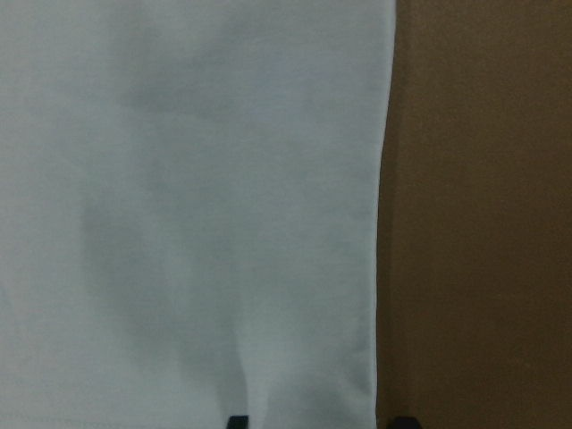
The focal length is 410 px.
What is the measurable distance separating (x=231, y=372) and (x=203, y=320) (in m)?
0.022

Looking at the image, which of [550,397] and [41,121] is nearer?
[550,397]

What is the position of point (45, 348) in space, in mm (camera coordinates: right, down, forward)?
(-97, 54, 166)

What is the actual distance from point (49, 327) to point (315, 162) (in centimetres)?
12.5

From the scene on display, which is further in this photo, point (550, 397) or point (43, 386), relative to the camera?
point (43, 386)

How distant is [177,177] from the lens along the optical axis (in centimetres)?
16.0

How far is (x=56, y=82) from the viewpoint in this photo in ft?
0.541

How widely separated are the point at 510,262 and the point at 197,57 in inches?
5.46

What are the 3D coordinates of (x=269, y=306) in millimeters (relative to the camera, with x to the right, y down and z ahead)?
(-7, 35, 156)

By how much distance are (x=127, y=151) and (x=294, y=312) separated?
9.0 cm

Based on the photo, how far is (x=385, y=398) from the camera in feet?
0.497

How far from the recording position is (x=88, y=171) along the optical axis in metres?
0.164

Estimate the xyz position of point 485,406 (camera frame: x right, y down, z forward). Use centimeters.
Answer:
(7.1, 6.9, 14.8)

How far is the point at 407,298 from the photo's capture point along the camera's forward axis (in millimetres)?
151

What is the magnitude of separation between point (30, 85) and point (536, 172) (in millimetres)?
196

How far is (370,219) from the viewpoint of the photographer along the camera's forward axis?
0.498 ft

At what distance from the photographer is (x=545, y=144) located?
0.146 meters

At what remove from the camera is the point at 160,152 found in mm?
161

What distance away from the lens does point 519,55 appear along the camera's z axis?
147 mm

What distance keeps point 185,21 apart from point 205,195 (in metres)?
0.068
